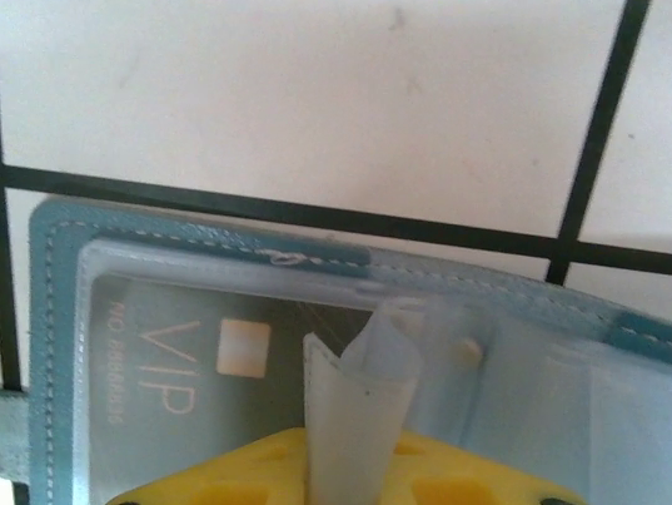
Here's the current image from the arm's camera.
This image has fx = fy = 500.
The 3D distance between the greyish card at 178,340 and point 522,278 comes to six centimetres.
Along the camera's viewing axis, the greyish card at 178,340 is nine centimetres out.
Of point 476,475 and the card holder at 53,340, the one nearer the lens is point 476,475.
